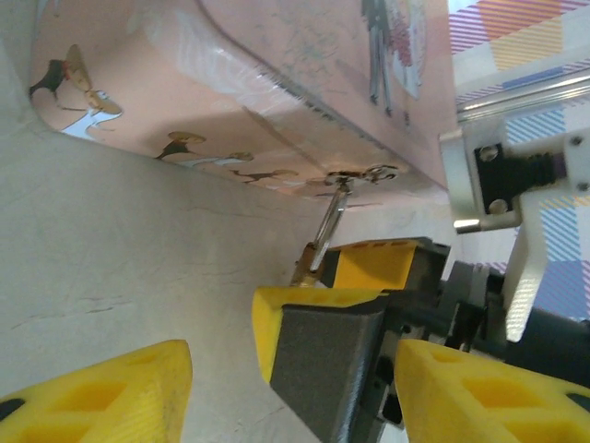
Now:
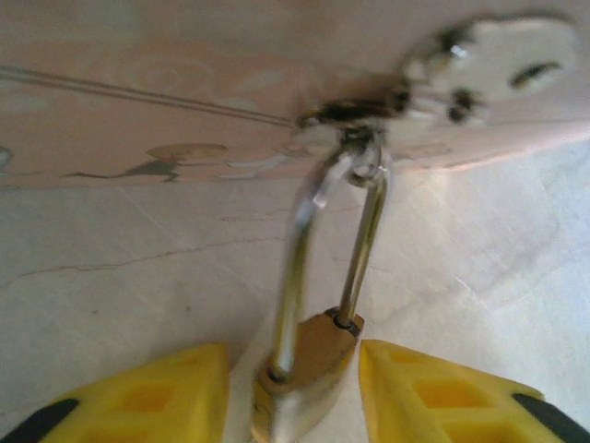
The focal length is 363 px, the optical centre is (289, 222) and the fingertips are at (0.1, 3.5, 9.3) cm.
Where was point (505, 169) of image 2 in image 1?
[369, 215]
